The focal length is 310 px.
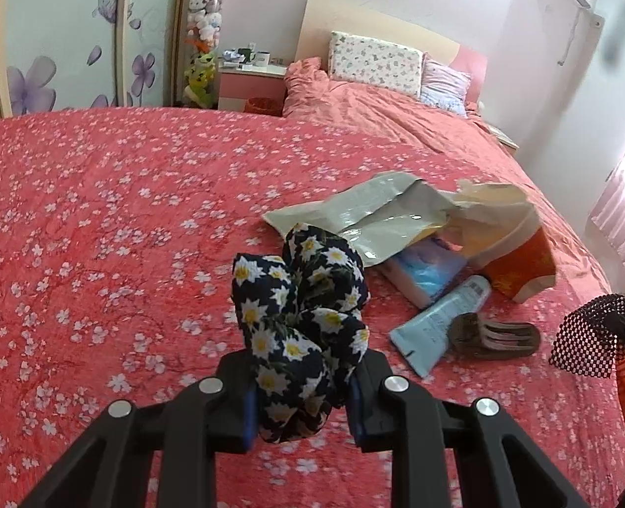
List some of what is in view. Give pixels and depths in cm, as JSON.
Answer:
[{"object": "dark blue daisy-print cloth", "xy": [301, 308], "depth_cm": 9.6}, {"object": "grey plastic mailer", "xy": [371, 214], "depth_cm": 21.8}, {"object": "light blue tube", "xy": [440, 323], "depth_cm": 19.4}, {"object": "blue packet", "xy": [430, 274], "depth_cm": 21.4}, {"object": "red floral bedspread", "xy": [84, 239], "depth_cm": 18.8}]

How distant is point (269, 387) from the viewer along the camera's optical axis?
0.08m

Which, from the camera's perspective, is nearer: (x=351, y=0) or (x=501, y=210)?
(x=501, y=210)

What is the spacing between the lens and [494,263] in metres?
0.23

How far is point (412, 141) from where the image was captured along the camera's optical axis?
1196 millimetres

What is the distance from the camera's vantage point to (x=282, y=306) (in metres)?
0.09

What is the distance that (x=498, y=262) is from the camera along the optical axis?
22.6cm

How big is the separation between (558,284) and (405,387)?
0.37m

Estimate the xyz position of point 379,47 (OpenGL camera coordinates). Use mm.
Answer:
(449, 1345, -1625)

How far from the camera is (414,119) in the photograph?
145.5cm

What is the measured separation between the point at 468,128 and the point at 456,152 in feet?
1.96

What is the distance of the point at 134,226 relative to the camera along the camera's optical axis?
0.21 m

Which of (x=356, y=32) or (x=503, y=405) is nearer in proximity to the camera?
(x=503, y=405)

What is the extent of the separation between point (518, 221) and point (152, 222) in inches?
11.40

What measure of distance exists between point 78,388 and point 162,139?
287 mm

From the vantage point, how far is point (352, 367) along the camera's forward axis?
84 mm

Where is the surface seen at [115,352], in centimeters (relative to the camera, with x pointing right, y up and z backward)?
(-11.3, -5.6, -14.2)

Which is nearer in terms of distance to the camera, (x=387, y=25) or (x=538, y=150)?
(x=387, y=25)
